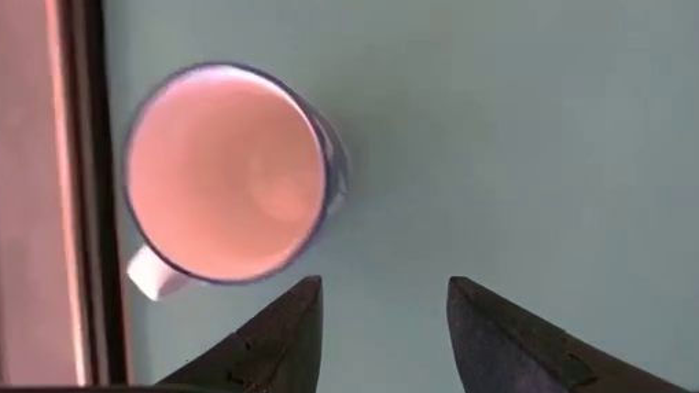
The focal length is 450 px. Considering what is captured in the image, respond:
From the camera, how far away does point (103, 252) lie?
29.5 centimetres

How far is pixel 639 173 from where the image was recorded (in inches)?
9.54

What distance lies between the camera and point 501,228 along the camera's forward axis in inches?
10.11

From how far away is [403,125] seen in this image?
0.263 metres

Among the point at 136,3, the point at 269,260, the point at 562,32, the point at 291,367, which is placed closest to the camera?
the point at 291,367

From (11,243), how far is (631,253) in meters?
0.403

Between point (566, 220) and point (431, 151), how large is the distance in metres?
0.085

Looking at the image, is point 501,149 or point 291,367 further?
point 501,149

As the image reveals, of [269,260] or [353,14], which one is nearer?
[269,260]

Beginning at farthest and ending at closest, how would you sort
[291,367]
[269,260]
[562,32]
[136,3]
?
[136,3]
[562,32]
[269,260]
[291,367]

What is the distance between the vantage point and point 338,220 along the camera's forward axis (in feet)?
0.896

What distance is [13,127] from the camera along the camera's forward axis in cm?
30.3

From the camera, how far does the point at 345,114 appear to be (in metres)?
0.268

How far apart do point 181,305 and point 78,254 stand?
7.7cm

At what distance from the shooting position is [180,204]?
0.581 feet

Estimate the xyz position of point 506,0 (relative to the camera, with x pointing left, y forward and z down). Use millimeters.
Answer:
(-86, 249, -107)

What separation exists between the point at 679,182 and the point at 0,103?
42.7 cm

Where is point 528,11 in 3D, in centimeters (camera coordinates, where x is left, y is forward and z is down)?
(-9.8, 24.7, -10.1)

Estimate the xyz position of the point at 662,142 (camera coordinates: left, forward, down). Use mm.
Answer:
(-168, 239, -29)

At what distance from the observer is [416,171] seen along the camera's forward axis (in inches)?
10.35

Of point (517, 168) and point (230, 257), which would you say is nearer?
point (230, 257)

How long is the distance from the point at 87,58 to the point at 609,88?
0.313 meters
